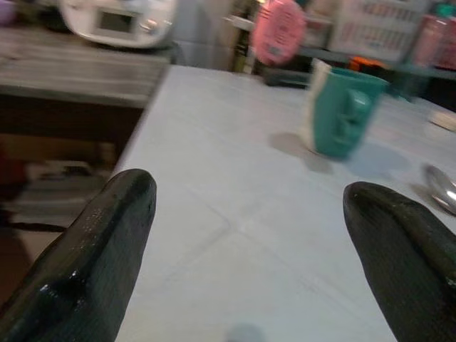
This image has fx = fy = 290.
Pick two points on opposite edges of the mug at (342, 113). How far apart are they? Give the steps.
Actual span ≈ 7.7 cm
Edges: (306, 103), (368, 121)
Span in the image = √((368 - 306)² + (121 - 103)²) = 65 px
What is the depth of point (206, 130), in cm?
38.3
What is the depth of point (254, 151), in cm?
34.4
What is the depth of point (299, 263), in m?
0.195
